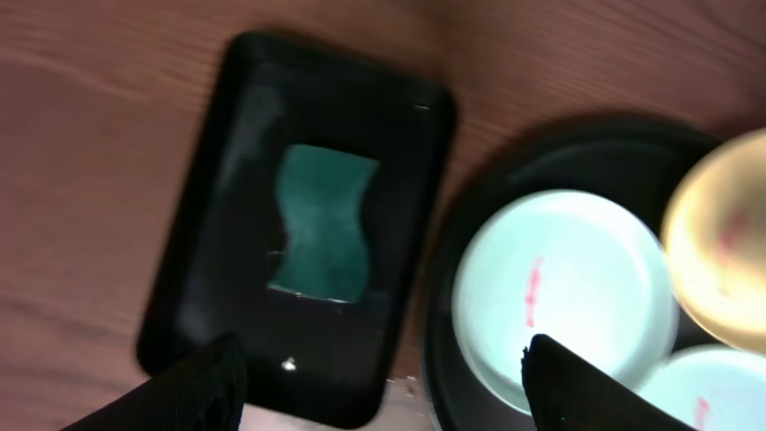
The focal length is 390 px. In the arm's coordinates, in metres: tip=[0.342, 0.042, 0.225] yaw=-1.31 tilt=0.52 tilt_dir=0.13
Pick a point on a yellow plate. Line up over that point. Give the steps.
Yellow plate: at (713, 226)
Going straight down, the gripper lands at: (365, 274)
Offset right in the image ≈ 0.299 m
Offset up in the image ≈ 0.039 m
Image right, in the arm's axes = (cos(yaw), sin(yaw)) = (cos(-1.31), sin(-1.31)) = (0.258, -0.966)
Image up, in the arm's axes = (-sin(yaw), cos(yaw)) = (0.966, 0.258)
Move = offset right * image right + offset up * image up = 0.299 * (0.258, -0.966) + 0.039 * (0.966, 0.258) = (0.115, -0.279) m
Goal = tip + move = (0.342, 0.042) + (0.115, -0.279) = (0.457, -0.237) m
Length of the move = sqrt(0.115^2 + (-0.279)^2) = 0.302 m
Lined up to begin with (within 0.02 m)? 0.302 >= 0.02, so no
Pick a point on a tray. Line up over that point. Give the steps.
Tray: at (620, 157)
Going straight down, the gripper lands at: (365, 274)
Offset right in the image ≈ 0.226 m
Offset up in the image ≈ 0.101 m
Image right, in the arm's axes = (cos(yaw), sin(yaw)) = (cos(-1.31), sin(-1.31)) = (0.258, -0.966)
Image up, in the arm's axes = (-sin(yaw), cos(yaw)) = (0.966, 0.258)
Move = offset right * image right + offset up * image up = 0.226 * (0.258, -0.966) + 0.101 * (0.966, 0.258) = (0.156, -0.192) m
Goal = tip + move = (0.342, 0.042) + (0.156, -0.192) = (0.498, -0.150) m
Length of the move = sqrt(0.156^2 + (-0.192)^2) = 0.247 m
Lined up to begin with (within 0.02 m)? 0.247 >= 0.02, so no
